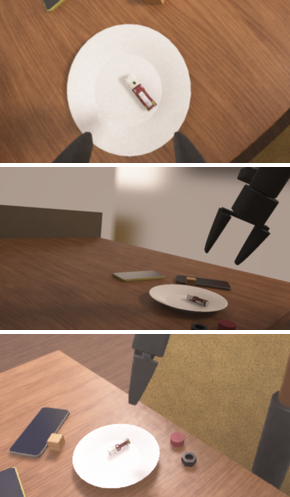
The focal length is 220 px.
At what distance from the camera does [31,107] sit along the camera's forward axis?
337 mm

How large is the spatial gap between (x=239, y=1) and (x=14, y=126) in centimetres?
42.6

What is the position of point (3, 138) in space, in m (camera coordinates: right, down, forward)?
(-0.286, 0.112, 0.360)

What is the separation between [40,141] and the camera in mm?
329

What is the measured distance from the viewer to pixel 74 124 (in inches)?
12.22

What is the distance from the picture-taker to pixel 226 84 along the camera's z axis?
9.96 inches

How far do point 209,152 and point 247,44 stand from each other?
144 millimetres

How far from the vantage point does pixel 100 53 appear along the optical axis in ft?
0.951

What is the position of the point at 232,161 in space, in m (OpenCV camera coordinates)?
(0.450, 0.406, 0.992)

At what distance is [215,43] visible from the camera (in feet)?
0.846

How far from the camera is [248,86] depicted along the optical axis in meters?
0.245

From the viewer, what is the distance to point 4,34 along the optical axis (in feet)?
1.198

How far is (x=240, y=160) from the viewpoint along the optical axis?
0.981m

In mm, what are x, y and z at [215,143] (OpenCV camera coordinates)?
(88, 78, 254)
